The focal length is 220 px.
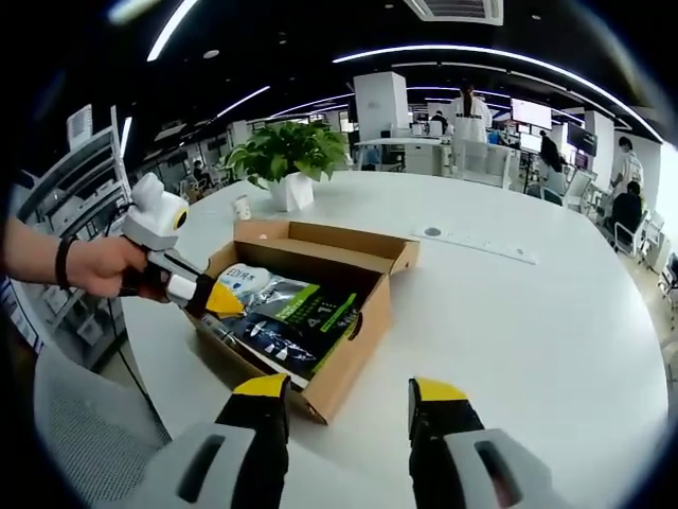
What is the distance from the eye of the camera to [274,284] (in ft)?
0.977

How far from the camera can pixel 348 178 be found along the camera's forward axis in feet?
3.253

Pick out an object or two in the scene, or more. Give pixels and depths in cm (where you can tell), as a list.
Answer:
- wipes pack [246, 281]: 30.1 cm
- grey chair [85, 445]
- pouch [307, 323]: 22.2 cm
- box [344, 366]: 18.7 cm
- potted plant [288, 159]: 56.9 cm
- flat white strip [477, 245]: 42.1 cm

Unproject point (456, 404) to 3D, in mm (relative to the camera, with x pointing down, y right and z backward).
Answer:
(52, 43, -71)

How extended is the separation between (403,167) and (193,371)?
4369mm

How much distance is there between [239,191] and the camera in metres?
1.194

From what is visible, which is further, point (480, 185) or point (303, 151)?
point (480, 185)

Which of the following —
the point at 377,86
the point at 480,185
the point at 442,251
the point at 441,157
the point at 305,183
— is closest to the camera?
the point at 442,251

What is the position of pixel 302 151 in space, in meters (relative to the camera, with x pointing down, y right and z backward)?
(-0.362, -0.135, -0.576)

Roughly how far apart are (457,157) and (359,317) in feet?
6.983

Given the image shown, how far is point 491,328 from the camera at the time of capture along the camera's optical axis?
256 millimetres

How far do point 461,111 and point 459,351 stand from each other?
244.3cm

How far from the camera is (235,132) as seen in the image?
4.938 m

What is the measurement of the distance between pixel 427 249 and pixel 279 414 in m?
0.413

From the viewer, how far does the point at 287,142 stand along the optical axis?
0.543 metres

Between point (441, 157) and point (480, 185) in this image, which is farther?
point (441, 157)

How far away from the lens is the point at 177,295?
185 mm

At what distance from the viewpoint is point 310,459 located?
160mm
